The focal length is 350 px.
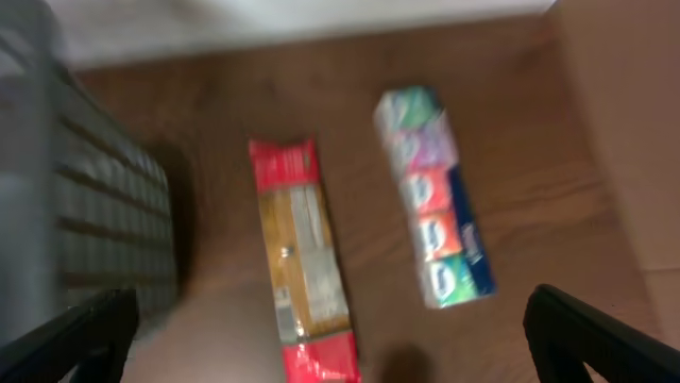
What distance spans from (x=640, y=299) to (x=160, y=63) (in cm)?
74.5

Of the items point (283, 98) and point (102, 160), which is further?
point (283, 98)

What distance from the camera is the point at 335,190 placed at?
1.554ft

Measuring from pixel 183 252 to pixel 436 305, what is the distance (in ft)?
1.068

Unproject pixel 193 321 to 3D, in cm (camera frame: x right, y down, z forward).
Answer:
(-18.0, 16.5, 43.1)

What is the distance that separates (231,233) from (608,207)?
518mm

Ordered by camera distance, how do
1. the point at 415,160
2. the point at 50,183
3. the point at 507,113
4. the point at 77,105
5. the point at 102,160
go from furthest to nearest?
the point at 507,113
the point at 415,160
the point at 102,160
the point at 77,105
the point at 50,183

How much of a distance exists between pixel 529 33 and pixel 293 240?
0.486 metres

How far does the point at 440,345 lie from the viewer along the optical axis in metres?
0.428

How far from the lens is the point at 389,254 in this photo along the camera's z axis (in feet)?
1.488

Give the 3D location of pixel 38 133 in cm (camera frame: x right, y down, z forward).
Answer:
(-16.7, -3.2, 19.1)

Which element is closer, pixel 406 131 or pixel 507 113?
pixel 406 131

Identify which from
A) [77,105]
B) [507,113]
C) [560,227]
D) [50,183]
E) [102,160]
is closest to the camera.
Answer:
[50,183]

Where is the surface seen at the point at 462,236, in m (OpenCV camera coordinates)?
(0.147, 0.055, 0.403)

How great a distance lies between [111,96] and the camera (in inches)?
19.81

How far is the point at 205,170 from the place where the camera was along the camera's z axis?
1.570 ft

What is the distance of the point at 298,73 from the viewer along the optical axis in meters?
0.517

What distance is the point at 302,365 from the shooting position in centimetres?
39.1

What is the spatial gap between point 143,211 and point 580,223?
1.778 feet

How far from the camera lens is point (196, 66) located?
0.518 meters

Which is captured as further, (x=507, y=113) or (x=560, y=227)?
(x=507, y=113)

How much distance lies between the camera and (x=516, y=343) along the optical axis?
0.429 m

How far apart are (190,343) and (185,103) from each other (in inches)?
12.92
